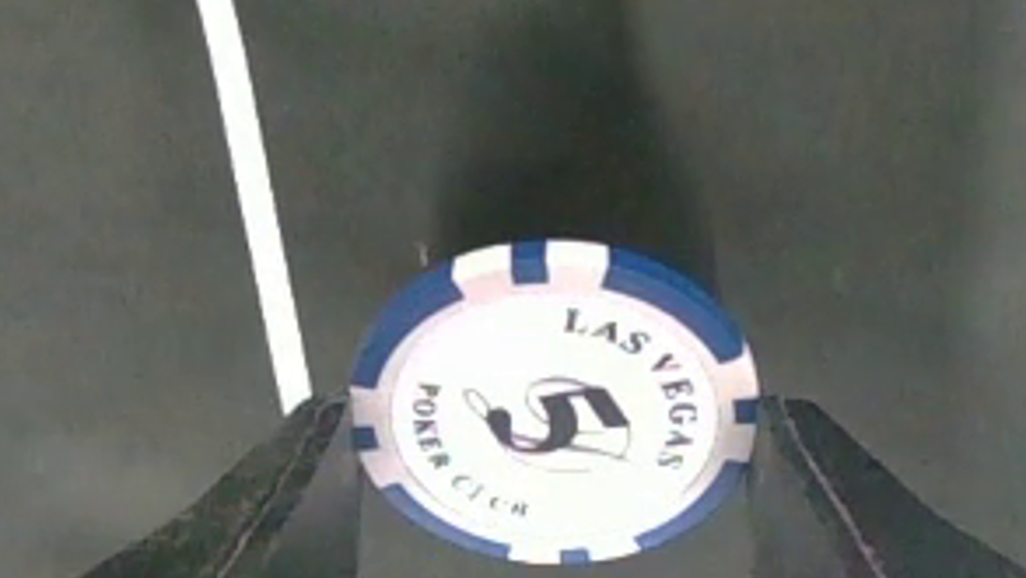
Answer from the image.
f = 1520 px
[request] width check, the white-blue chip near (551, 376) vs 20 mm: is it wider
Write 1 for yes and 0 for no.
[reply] 1
